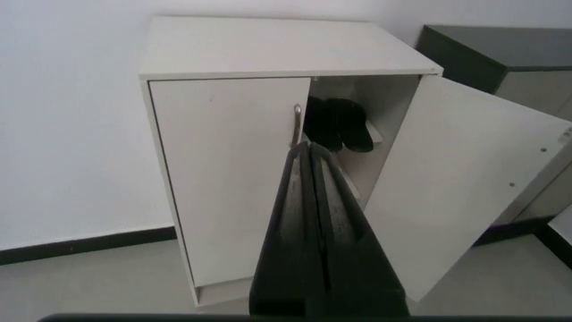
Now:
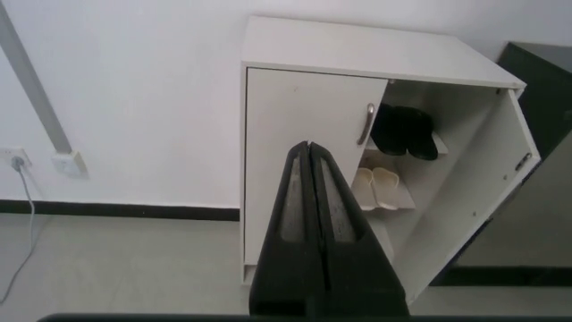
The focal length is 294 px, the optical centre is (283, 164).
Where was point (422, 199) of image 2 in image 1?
[365, 188]
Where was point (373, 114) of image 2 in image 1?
[301, 113]
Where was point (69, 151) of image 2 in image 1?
out of view
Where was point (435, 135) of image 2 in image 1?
[369, 125]
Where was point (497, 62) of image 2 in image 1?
[416, 46]
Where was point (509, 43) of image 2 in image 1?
[425, 26]
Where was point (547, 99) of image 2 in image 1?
[464, 79]
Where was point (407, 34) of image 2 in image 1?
[328, 24]
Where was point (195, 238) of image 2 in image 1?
[138, 264]
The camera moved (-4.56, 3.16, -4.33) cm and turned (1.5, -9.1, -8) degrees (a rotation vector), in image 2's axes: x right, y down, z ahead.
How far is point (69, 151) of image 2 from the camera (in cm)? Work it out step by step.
Same point in image 1: out of view, so can't triangulate
Depth by eye ≈ 92.8 cm
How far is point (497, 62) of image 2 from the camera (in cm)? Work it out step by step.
Same point in image 1: (416, 46)
Lens distortion: small
Without the rotation = (416, 46) rotated by (-1.5, 9.1, 8) degrees = (492, 69)
Disparity in y = 69 − 62 = 7 px, too small to triangulate
Depth by eye ≈ 79.6 cm
